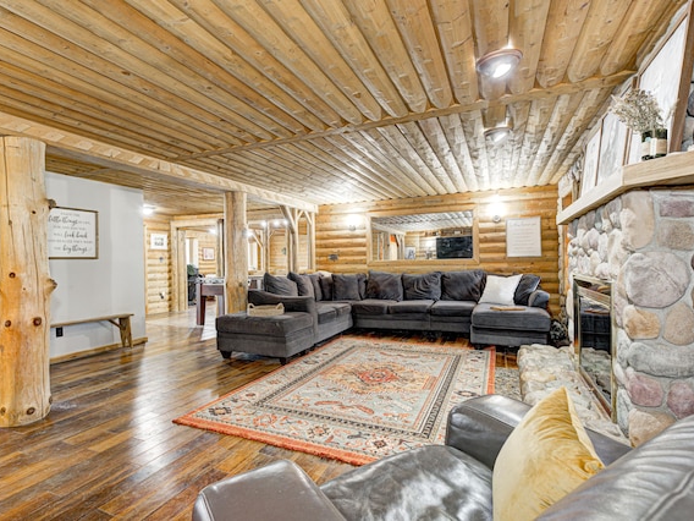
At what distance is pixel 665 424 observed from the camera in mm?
1838

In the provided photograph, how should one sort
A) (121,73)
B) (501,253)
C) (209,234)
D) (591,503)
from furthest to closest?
(209,234), (501,253), (121,73), (591,503)

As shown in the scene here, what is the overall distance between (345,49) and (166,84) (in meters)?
1.32

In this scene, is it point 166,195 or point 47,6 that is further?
point 166,195

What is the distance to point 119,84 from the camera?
2.52 meters

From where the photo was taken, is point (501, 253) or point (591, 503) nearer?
point (591, 503)

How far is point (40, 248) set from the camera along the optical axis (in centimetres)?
280

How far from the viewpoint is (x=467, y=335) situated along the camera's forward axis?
5387mm

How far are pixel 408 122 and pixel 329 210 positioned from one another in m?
4.56

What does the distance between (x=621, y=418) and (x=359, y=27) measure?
267 cm

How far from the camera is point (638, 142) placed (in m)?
2.16

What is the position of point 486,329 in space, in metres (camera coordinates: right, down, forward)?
(1.77, 0.87, 4.54)

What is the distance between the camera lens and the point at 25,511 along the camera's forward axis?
5.61 ft

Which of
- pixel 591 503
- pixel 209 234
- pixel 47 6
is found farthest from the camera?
pixel 209 234

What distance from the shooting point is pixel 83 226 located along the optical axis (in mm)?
4526

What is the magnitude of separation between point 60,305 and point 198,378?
216cm

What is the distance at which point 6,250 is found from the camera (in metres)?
2.64

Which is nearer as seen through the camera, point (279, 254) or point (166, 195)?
point (166, 195)

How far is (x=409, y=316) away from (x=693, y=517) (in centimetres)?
508

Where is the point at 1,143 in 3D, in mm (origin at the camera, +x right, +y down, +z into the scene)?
(-2641, -892, 2705)

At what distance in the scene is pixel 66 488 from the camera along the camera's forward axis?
1878 mm

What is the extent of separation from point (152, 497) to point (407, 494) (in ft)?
4.79

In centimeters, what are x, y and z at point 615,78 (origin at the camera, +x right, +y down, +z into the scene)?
(186, -126, 250)
